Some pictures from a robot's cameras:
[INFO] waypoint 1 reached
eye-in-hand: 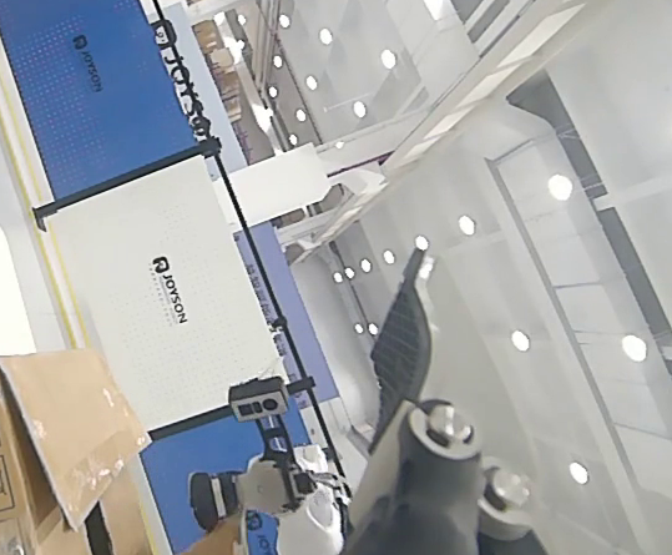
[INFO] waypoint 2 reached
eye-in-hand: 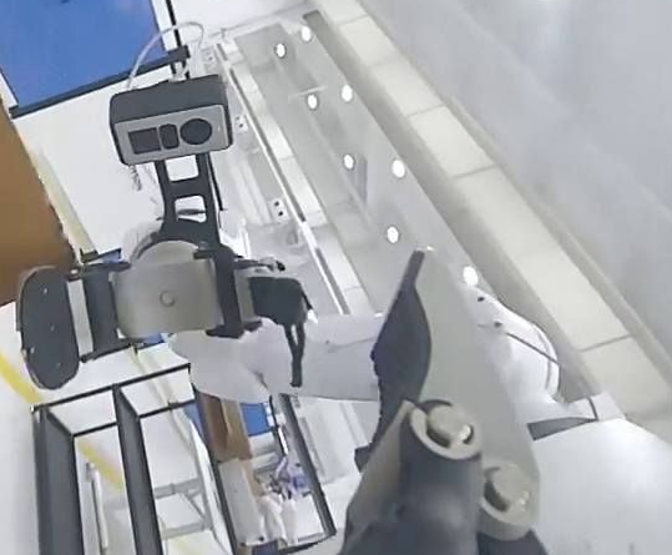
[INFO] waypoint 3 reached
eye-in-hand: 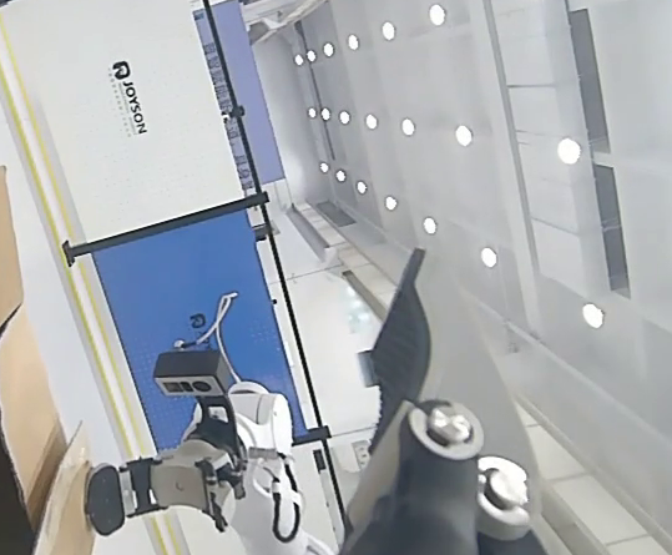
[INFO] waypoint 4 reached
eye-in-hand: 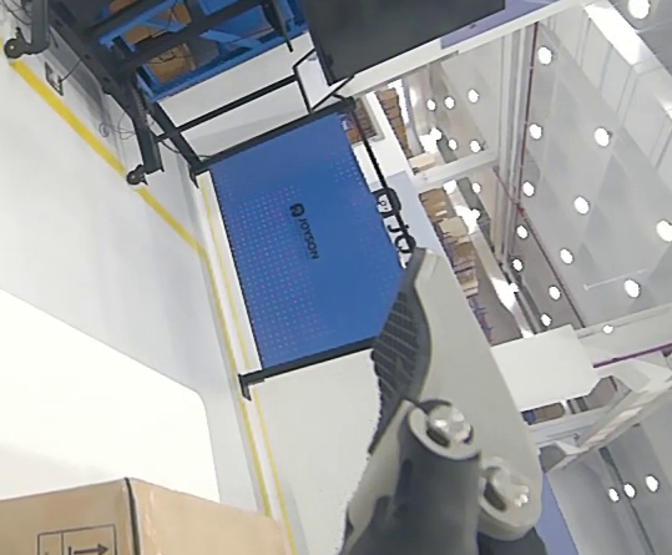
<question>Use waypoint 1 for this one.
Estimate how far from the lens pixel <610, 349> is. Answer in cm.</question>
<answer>634</answer>
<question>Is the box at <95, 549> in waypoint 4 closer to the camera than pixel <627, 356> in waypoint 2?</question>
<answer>Yes.</answer>
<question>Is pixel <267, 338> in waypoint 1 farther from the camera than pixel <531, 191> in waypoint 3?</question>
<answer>No.</answer>
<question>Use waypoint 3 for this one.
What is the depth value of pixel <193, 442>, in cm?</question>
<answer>58</answer>
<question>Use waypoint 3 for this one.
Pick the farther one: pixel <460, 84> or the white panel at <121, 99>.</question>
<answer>pixel <460, 84></answer>
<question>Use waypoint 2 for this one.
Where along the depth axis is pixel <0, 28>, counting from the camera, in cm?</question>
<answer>259</answer>
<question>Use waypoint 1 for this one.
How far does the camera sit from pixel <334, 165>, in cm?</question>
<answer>679</answer>
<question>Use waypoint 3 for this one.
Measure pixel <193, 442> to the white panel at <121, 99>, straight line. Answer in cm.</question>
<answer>266</answer>
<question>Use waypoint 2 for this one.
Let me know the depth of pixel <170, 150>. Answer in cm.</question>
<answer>33</answer>
